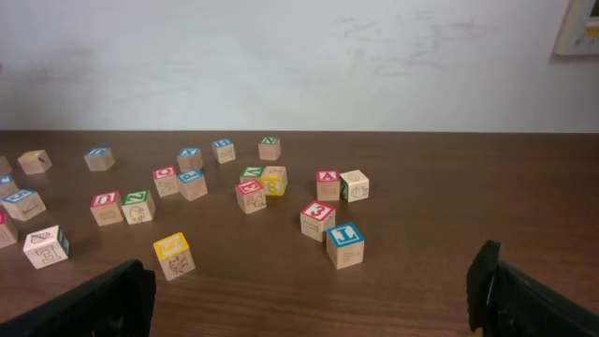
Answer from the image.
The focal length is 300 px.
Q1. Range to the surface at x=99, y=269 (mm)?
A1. Roughly 329 mm.

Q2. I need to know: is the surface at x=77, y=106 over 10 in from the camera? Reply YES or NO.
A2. YES.

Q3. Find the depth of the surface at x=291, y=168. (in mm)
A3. Roughly 500 mm.

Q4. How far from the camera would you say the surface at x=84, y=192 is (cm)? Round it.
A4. Roughly 47 cm.

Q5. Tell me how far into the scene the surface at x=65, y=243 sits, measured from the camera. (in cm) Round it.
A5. Roughly 35 cm.

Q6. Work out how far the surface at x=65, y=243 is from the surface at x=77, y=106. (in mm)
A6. Roughly 451 mm.

